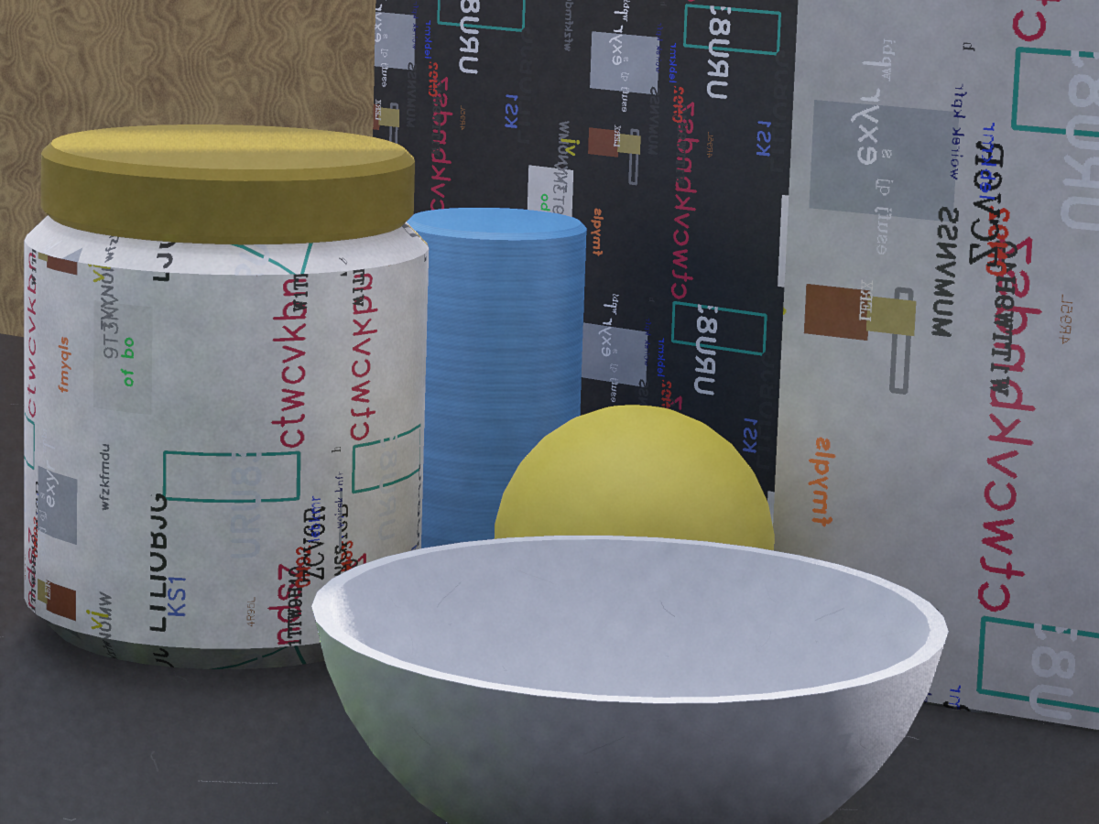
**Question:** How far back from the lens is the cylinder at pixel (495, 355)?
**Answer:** Approximately 736 millimetres.

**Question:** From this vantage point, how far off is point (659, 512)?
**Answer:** Approximately 639 millimetres.

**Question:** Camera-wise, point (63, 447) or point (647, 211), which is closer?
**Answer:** Point (63, 447).

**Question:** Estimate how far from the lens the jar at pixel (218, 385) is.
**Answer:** Approximately 651 millimetres.

